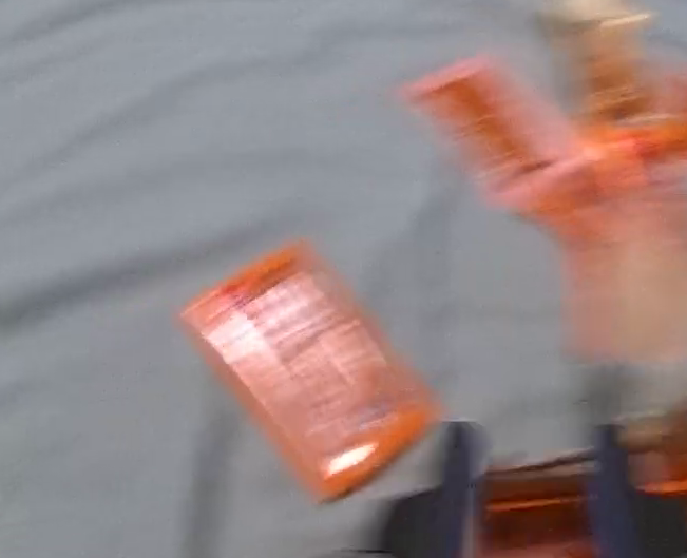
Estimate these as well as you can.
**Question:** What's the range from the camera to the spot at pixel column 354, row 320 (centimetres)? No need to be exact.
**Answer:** 30

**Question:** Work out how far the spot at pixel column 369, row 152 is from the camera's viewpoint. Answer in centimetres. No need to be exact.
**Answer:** 35

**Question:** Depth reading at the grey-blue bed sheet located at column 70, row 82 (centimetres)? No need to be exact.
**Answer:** 36

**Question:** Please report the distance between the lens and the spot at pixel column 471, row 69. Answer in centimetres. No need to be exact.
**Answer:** 40

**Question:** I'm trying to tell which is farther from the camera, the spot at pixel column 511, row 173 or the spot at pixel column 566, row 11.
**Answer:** spot at pixel column 566, row 11

